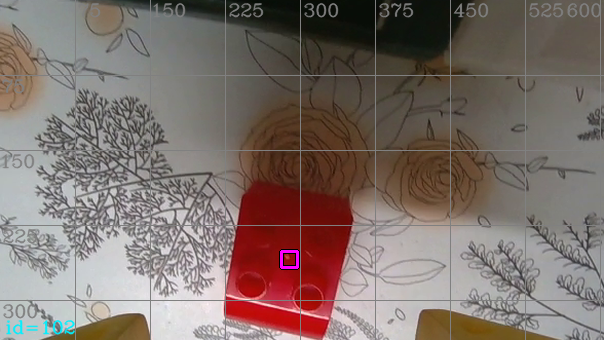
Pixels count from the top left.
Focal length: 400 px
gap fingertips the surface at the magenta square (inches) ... 0.9
